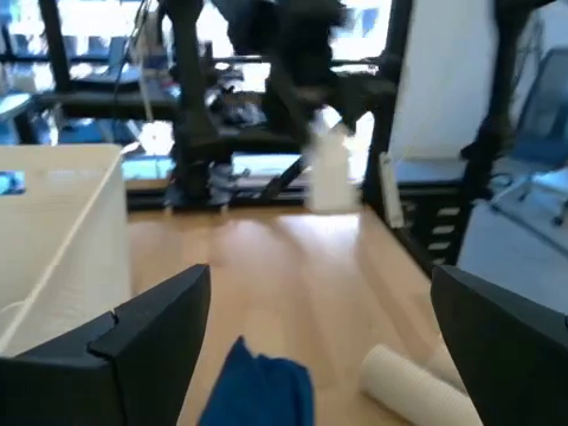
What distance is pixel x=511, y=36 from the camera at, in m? ~0.72 m
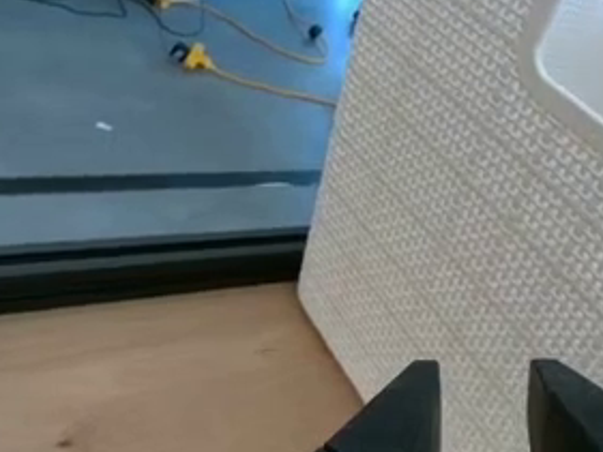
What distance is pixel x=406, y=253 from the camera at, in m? ~0.25 m
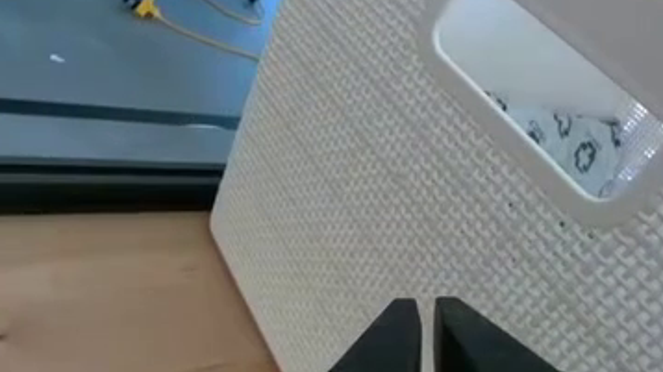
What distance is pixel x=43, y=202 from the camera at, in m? ~0.28 m
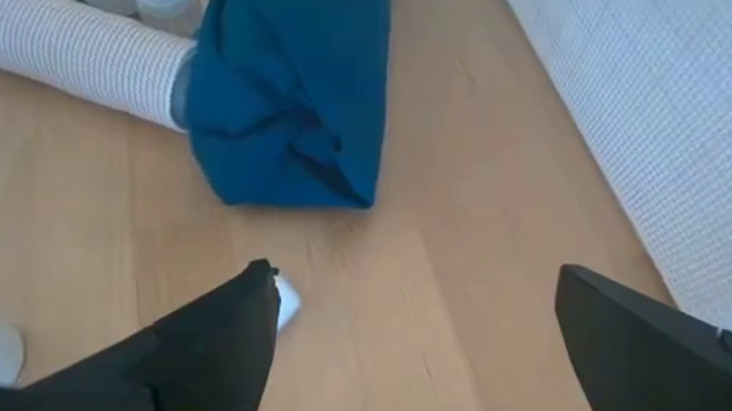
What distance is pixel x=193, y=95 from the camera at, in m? ~0.23 m
